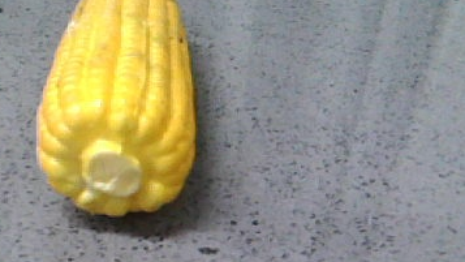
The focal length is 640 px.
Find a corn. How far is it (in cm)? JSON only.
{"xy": [115, 123], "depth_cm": 18.1}
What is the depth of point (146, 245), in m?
0.20
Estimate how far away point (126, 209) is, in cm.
20.1
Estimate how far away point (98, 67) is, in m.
0.20
